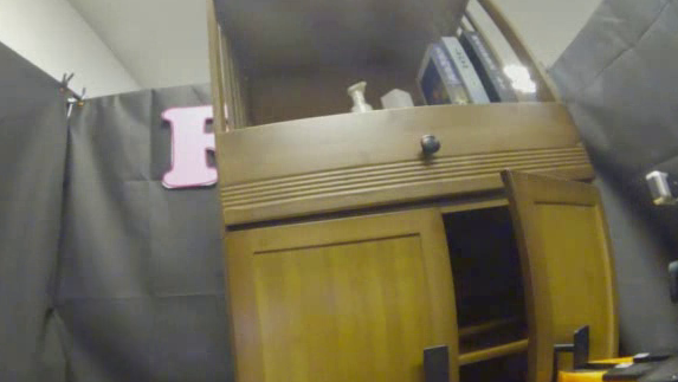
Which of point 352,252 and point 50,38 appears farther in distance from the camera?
point 50,38

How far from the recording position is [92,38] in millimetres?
2337

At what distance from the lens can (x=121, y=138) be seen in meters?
1.262

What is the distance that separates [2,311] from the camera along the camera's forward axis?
0.653 m

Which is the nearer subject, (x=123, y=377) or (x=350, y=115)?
(x=350, y=115)

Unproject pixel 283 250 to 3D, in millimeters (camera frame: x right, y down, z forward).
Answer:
(-75, 92, 508)

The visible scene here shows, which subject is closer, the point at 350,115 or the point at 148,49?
the point at 350,115

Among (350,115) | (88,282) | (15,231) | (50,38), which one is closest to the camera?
(350,115)

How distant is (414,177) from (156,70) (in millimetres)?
3369

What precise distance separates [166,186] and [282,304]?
0.918m

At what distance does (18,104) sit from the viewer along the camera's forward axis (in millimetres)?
926

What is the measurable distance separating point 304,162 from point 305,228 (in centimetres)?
11.3

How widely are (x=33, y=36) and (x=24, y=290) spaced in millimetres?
1828

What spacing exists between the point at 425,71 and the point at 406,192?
0.561 m

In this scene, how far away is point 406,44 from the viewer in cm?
101.2

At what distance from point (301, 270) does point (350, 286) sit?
73 millimetres

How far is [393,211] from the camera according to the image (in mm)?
543

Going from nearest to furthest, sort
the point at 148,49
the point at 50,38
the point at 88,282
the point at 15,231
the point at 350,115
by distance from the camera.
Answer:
the point at 350,115
the point at 15,231
the point at 88,282
the point at 50,38
the point at 148,49

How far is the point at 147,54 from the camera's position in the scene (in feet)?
9.453

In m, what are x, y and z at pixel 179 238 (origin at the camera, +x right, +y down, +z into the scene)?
(-0.513, 0.170, 1.134)

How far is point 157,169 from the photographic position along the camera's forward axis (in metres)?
1.236

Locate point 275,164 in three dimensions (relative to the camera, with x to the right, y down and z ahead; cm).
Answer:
(-9.3, -4.4, 55.3)

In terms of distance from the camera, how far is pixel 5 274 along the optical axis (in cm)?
70.8
